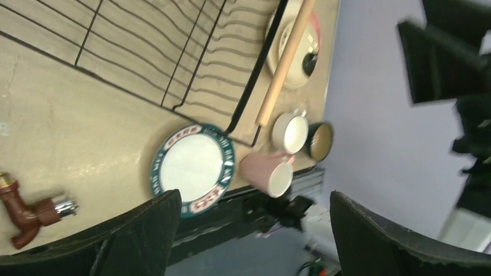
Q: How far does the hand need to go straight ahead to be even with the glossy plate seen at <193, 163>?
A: That'd be 27.2 centimeters.
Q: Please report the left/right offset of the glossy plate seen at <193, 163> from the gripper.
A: Should be 14.7 centimeters to the left.
